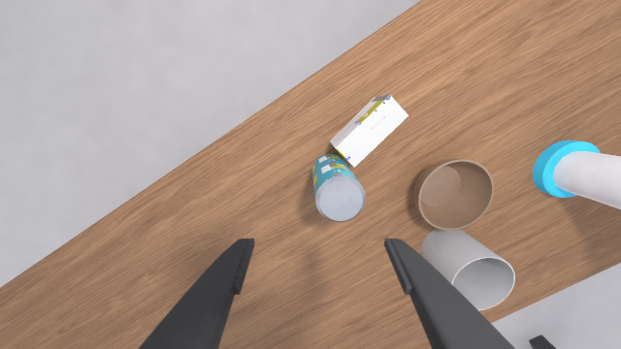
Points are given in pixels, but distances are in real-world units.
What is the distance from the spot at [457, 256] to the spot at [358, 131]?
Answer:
23 cm
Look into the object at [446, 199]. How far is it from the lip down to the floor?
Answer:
4 cm
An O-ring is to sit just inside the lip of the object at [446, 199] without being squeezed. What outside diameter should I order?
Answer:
10 cm
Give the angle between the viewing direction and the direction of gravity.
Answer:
15 degrees
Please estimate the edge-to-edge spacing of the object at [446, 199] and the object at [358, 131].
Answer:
9 cm
